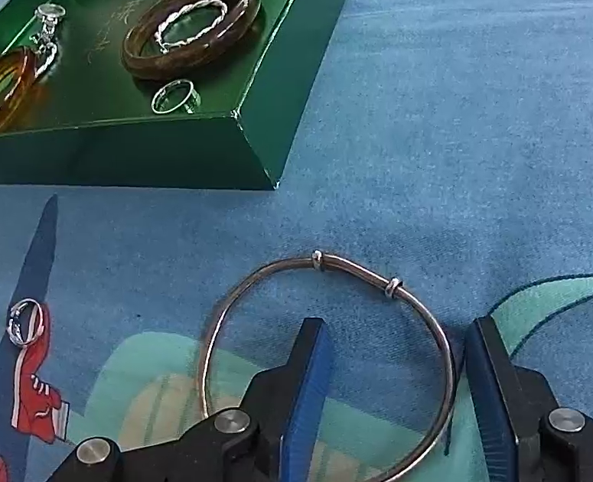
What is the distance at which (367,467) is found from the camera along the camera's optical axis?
0.103 metres

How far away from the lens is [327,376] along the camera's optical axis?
0.364ft

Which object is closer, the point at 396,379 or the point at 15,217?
the point at 396,379

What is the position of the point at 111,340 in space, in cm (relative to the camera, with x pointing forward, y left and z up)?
(14.4, 6.1, -3.2)

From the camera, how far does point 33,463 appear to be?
13.4cm

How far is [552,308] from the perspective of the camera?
0.104 m

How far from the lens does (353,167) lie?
0.145m

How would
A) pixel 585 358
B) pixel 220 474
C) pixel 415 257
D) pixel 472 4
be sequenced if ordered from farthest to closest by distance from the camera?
pixel 472 4 > pixel 415 257 > pixel 585 358 > pixel 220 474

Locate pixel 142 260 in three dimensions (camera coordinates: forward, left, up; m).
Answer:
(0.154, 0.052, -0.007)

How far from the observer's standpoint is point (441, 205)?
0.128 metres

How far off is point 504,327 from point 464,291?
0.046ft

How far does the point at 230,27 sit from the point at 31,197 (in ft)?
0.386

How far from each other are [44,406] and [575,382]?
164 millimetres

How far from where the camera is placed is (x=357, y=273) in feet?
0.410

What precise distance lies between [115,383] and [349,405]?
7.5 cm

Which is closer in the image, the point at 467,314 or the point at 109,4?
the point at 467,314

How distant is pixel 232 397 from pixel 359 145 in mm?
86

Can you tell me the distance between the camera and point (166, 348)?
136 millimetres

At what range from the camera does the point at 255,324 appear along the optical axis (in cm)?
13.0

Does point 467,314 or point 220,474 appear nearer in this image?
point 220,474

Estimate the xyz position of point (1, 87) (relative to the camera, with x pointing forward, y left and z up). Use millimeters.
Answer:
(253, 199, 92)

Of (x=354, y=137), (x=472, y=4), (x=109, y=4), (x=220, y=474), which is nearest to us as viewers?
(x=220, y=474)

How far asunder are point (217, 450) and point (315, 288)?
0.205ft
